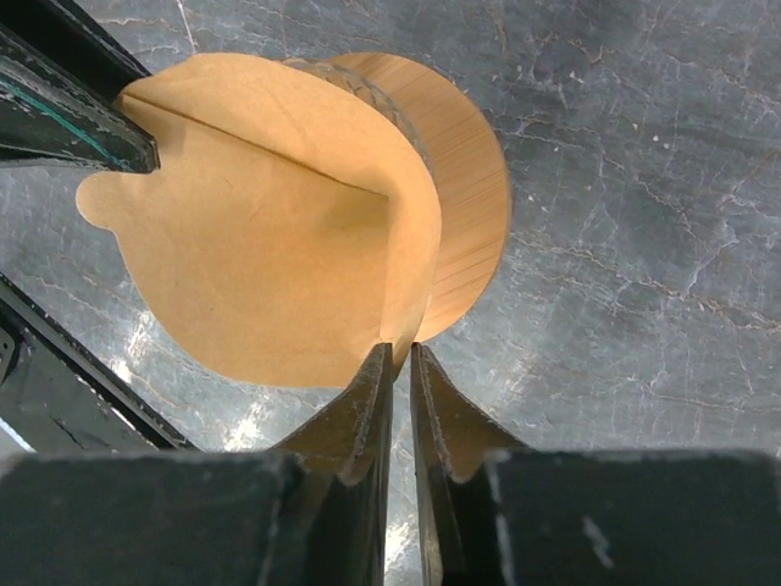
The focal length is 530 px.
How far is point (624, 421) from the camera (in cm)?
34.0
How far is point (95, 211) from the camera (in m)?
0.162
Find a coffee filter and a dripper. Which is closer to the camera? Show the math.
Coffee filter: pixel (271, 256), depth ≈ 17.4 cm
Dripper: pixel (476, 208), depth ≈ 19.7 cm
Compare the depths: 17.4 < 19.7
Answer: coffee filter
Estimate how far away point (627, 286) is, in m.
0.323
